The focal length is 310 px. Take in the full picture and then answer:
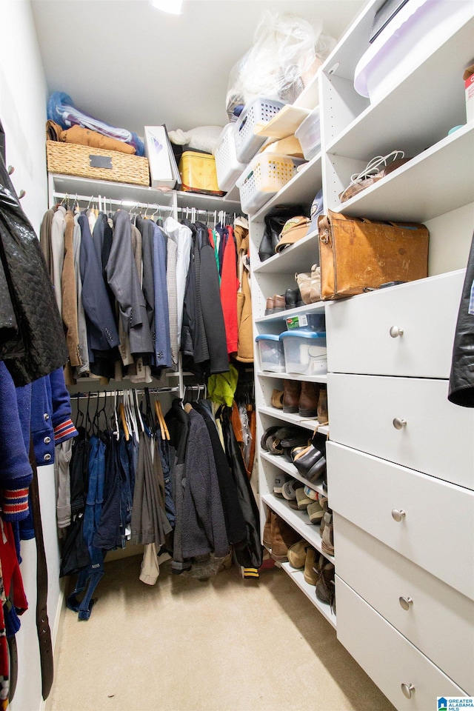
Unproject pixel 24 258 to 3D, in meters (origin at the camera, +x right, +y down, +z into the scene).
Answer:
(-0.28, -0.13, 0.41)

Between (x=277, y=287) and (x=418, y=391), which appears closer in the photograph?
(x=418, y=391)

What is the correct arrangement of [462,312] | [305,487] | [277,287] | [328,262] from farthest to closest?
[277,287] → [305,487] → [328,262] → [462,312]

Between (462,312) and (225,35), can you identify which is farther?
(225,35)

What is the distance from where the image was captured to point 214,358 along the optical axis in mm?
1604

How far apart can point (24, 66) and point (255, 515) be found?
2259mm

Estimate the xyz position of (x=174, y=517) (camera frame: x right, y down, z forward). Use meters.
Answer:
(-0.32, 0.83, 1.60)

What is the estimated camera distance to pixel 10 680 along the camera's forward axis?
0.57 metres

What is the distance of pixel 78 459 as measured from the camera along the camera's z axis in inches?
62.6

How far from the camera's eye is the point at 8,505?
20.5 inches

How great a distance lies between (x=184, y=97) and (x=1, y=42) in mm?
1188

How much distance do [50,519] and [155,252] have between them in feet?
4.34

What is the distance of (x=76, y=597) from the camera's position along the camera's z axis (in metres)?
1.63

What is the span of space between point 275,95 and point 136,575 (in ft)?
8.50

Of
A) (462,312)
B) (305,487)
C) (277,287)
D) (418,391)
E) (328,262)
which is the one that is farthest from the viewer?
(277,287)

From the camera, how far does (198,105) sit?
1916 mm

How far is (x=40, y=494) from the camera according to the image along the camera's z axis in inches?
45.4

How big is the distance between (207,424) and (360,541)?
0.94 meters

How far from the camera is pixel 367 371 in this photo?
951 mm

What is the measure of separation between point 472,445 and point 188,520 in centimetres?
133

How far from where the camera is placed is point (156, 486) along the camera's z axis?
62.8 inches

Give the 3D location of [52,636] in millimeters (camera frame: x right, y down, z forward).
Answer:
(-751, 1147, 1282)
